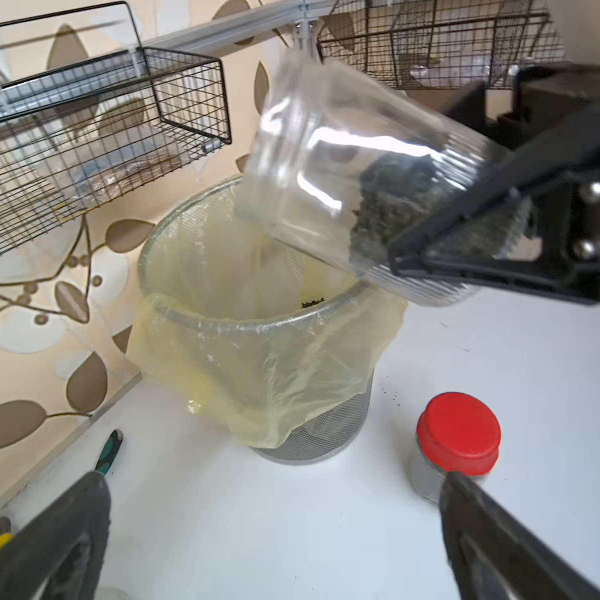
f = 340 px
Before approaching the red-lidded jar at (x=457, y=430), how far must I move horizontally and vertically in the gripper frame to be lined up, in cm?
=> You'd move 17.0cm right and 15.5cm down.
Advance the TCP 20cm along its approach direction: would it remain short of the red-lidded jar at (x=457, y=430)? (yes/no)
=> No
